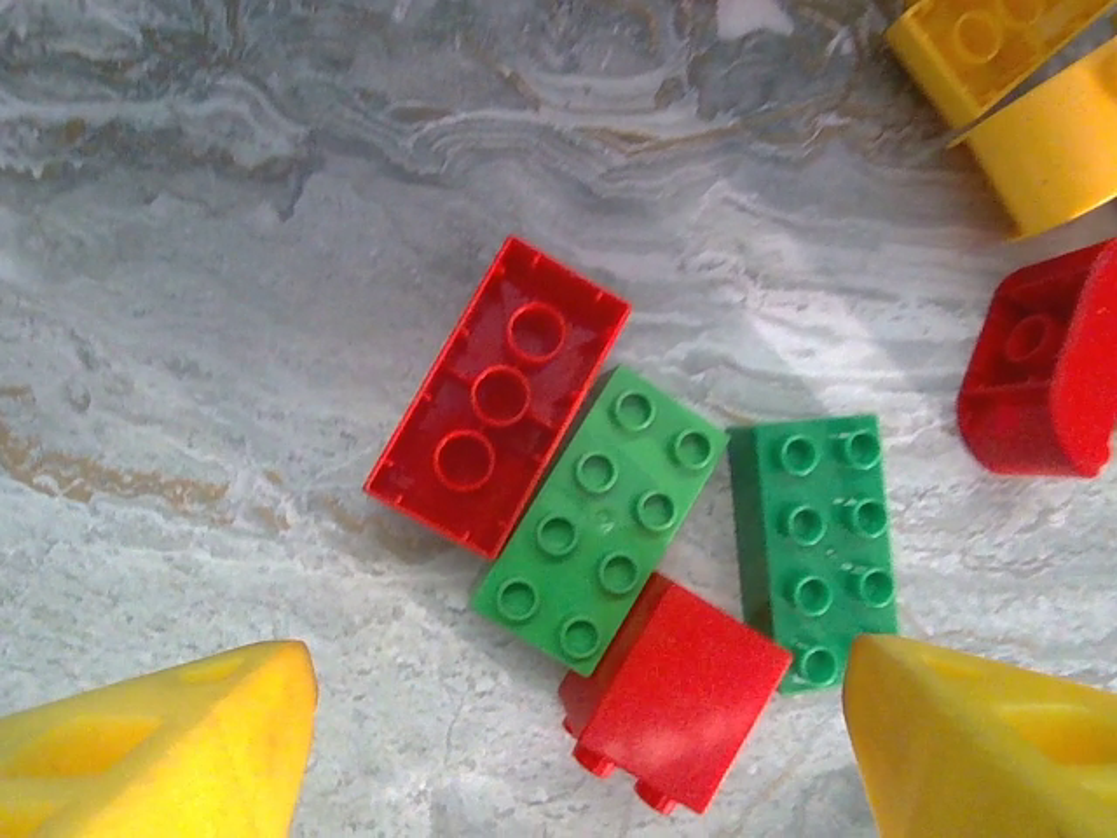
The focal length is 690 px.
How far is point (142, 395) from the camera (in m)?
0.16
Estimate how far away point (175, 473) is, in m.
0.16
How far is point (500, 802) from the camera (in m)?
0.17
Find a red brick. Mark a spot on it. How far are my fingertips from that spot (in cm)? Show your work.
Where the fingertips would meet: pixel (576, 677), depth ~ 9.3 cm
Red brick: pixel (672, 690), depth ~ 14.1 cm
Ahead = object depth - fingertip depth = 14.1 - 9.3 = 4.8 cm
Right of the fingertips ~ 2.1 cm
Down from the fingertips ~ 2.1 cm
Total distance = sqrt(ahead**2 + right**2 + down**2) = sqrt(4.8**2 + 2.1**2 + 2.1**2) = 5.6 cm
